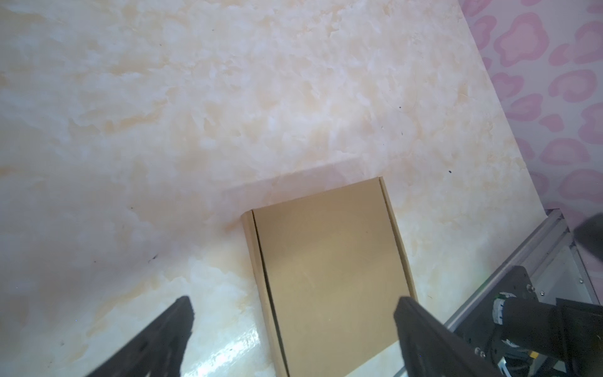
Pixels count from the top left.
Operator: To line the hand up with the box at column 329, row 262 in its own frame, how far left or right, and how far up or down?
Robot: 0.033 meters to the right / 0.063 meters down
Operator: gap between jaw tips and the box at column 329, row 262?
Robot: roughly 0.113 meters
